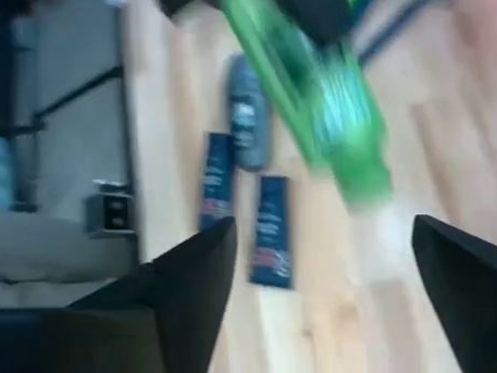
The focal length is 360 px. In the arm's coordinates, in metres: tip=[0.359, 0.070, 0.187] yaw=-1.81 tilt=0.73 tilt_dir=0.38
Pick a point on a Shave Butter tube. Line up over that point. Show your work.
Shave Butter tube: at (271, 262)
Going straight down, the gripper lands at: (427, 245)
Offset right in the image ~ -0.133 m
Offset up in the image ~ -0.015 m
Image right, in the arm's axes = (cos(yaw), sin(yaw)) = (cos(-1.81), sin(-1.81)) = (-0.237, -0.972)
Image up, in the arm's axes = (-sin(yaw), cos(yaw)) = (0.972, -0.237)
Move = offset right * image right + offset up * image up = -0.133 * (-0.237, -0.972) + (-0.015) * (0.972, -0.237) = (0.017, 0.133) m
New position = tip + move = (0.359, 0.070) + (0.017, 0.133) = (0.376, 0.203) m
Length of the move = sqrt(0.017**2 + 0.133**2) = 0.134 m
Lined up to begin with (within 0.02 m)? 0.134 >= 0.02, so no
